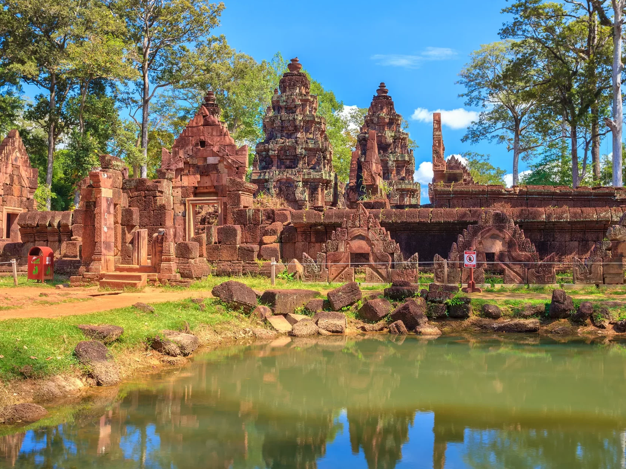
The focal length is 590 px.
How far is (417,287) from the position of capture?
12247mm

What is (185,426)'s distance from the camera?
6150 mm

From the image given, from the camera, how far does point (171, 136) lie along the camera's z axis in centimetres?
3806

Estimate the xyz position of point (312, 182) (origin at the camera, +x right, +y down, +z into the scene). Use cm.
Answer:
(-6, -282, 3188)

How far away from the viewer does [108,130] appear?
30.4m

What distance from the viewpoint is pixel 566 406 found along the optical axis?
22.6 feet

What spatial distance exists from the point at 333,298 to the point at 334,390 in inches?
170

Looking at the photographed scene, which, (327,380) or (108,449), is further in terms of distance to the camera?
(327,380)

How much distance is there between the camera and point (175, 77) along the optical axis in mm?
31411

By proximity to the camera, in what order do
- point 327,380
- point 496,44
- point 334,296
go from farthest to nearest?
point 496,44 > point 334,296 > point 327,380

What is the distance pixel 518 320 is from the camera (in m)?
11.1

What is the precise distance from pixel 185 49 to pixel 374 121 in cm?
1307

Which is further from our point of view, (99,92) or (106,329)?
(99,92)

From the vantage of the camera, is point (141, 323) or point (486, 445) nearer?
point (486, 445)

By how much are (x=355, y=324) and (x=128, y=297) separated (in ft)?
15.3

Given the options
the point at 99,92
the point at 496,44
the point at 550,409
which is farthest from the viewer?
the point at 496,44

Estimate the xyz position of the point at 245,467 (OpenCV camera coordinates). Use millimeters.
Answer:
(-602, 2061, 5208)

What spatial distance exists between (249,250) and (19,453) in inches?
410

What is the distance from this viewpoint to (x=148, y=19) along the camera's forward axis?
29.8 meters

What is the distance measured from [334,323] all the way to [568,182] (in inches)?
1102

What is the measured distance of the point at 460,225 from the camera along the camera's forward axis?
53.0 ft

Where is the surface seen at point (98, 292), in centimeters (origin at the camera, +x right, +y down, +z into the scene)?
(-480, 129, 1304)

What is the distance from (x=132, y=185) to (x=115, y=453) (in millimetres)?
11272
